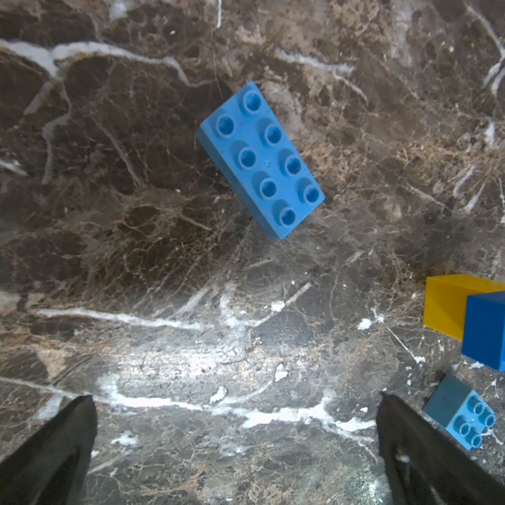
Query: To put a marker next to the yellow brick at (447, 290) on the side nearest the small blue brick at (243, 137), should it go on the left or right of the yellow brick at (447, 290) in the photo?
Result: left
Query: If the small blue brick at (243, 137) and the yellow brick at (447, 290) got mixed up and traded places, where would the small blue brick at (243, 137) sit relative to the yellow brick at (447, 290) afterward, left or right?
Result: right
